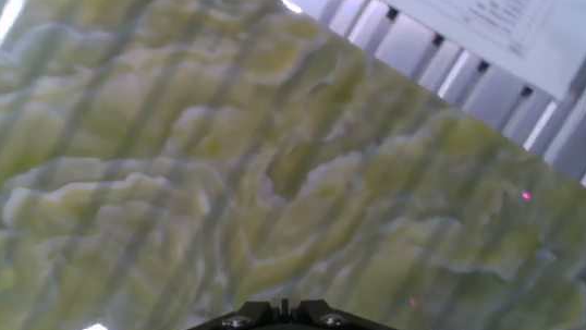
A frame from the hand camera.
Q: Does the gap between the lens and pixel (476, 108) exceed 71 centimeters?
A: No
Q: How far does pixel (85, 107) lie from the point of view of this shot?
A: 35.5 centimeters
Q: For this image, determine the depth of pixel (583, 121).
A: 38.0 centimeters
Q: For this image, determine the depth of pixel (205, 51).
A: 35.5 centimeters
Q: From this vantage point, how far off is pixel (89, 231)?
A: 36.5 centimeters
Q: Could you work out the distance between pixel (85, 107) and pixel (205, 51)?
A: 9.4 centimeters
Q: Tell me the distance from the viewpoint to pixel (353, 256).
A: 38.1 centimeters
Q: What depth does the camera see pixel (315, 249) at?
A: 37.8 centimeters
